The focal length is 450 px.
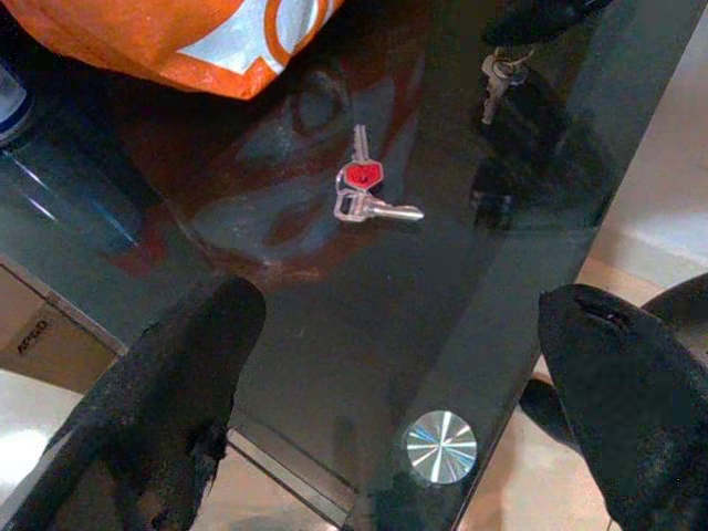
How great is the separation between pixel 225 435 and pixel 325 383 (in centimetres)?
13.0

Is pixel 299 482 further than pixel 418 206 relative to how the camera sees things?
No

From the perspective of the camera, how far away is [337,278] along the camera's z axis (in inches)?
8.89

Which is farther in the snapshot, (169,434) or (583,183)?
(583,183)

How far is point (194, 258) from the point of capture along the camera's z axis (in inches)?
9.36

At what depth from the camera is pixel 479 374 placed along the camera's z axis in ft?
0.668

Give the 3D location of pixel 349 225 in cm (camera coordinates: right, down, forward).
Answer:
(-0.6, -2.1, 23.6)

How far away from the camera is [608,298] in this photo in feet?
0.280

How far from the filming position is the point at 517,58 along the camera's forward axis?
0.274m

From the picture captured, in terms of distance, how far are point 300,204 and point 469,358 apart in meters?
0.120

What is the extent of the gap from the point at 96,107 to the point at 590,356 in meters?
0.326

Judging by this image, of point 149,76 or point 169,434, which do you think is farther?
point 149,76

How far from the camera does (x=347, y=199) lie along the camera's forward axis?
24.1cm

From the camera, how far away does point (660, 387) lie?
66 millimetres

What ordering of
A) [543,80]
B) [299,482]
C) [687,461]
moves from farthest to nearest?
[543,80]
[299,482]
[687,461]

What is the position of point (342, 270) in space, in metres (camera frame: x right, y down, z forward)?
(-0.009, 0.003, 0.227)

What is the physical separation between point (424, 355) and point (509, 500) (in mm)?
628

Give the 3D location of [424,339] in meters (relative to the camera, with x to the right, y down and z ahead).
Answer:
(0.031, 0.035, 0.211)

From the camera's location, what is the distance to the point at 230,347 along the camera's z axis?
0.084 meters

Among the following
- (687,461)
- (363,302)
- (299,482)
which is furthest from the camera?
(363,302)

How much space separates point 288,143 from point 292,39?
0.073 meters

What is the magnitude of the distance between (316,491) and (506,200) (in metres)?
0.170

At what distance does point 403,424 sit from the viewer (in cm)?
19.6
